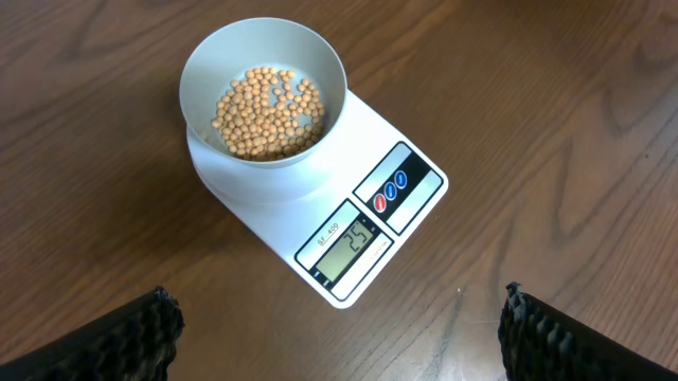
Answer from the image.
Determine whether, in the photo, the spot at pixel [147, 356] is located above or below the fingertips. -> below
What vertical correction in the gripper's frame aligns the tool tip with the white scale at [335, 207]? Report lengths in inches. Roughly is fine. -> down by 3 in
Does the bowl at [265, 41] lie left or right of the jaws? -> left
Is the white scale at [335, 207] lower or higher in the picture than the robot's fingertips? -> higher
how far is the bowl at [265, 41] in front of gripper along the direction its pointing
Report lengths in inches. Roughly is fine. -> 9 in
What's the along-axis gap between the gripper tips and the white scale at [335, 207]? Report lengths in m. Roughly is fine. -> 0.18 m
